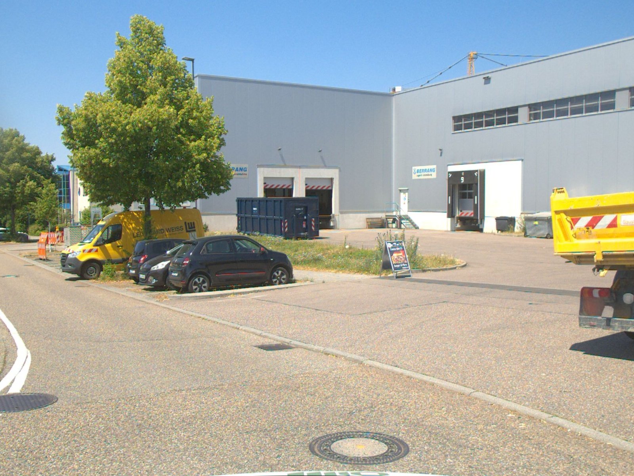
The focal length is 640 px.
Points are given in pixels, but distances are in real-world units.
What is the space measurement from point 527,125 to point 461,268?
26.0 m

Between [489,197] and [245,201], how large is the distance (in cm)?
1811

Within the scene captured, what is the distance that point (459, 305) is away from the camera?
12744 mm

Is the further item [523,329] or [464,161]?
[464,161]

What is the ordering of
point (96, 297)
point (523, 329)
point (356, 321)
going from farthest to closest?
point (96, 297) > point (356, 321) > point (523, 329)

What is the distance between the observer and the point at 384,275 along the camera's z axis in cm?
1977

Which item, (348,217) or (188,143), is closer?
(188,143)

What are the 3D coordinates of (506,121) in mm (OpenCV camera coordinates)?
(16006, -9363, 54260)

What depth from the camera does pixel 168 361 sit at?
27.4 ft

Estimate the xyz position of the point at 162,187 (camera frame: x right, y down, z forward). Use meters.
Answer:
(-5.74, -1.78, 23.71)

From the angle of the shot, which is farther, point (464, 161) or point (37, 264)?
point (464, 161)

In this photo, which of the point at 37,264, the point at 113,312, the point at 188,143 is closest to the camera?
the point at 113,312

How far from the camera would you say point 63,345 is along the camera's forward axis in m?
9.72

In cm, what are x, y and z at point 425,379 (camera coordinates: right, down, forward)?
(122, 152, 722)

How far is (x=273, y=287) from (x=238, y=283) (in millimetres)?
1221

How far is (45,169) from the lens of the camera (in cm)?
6820

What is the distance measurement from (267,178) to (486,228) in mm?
17363

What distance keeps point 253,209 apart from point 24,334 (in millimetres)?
31033

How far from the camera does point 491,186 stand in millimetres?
47305

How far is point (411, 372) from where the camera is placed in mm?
7450

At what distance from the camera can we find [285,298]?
1552cm

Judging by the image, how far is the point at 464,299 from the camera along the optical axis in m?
13.6

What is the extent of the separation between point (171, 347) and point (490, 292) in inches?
302
